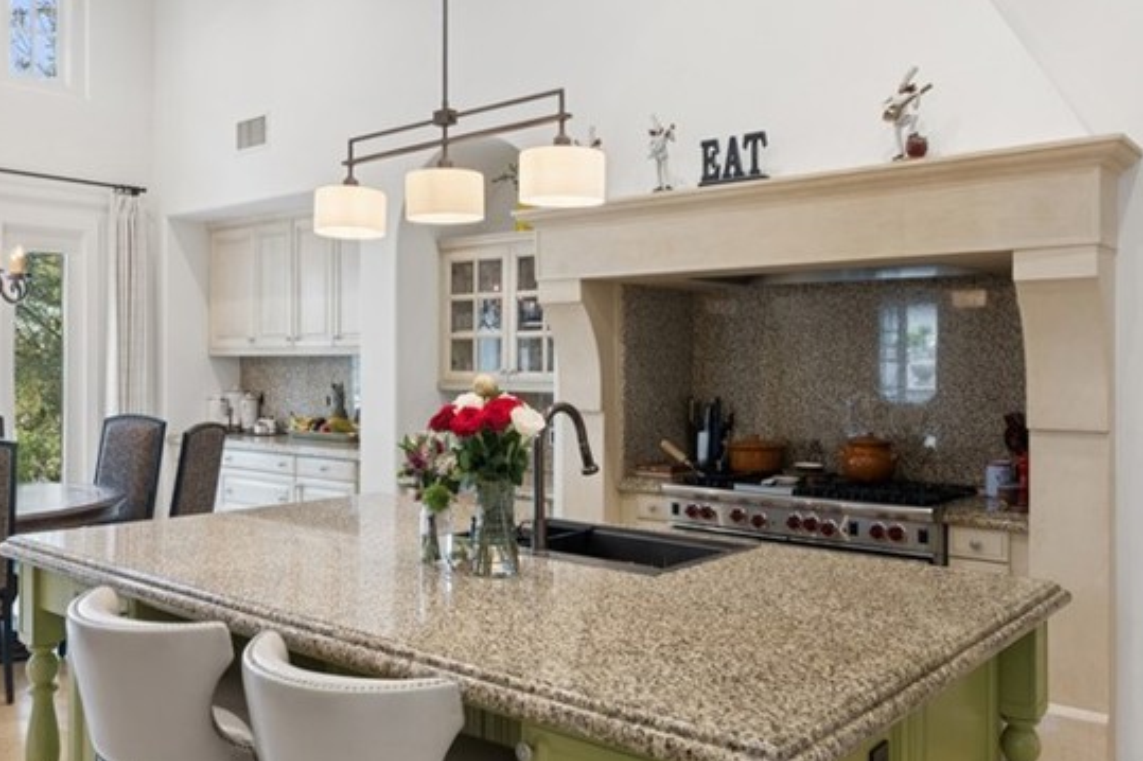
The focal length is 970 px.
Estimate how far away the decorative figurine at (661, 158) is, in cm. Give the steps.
Endpoints: (657, 115), (657, 192)
Actual size: about 33.0 cm
Size in the image = 192 - 115 = 77 px
Depth = focal length * actual size / size in the image = 970 * 33.0 / 77 = 415.7 cm
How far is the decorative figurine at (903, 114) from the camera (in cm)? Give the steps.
Endpoints: (911, 67), (906, 160)
Actual size: about 34.7 cm
Size in the image = sqrt((911 - 906)^2 + (160 - 67)^2) = 93 px
Depth = focal length * actual size / size in the image = 970 * 34.7 / 93 = 361.9 cm
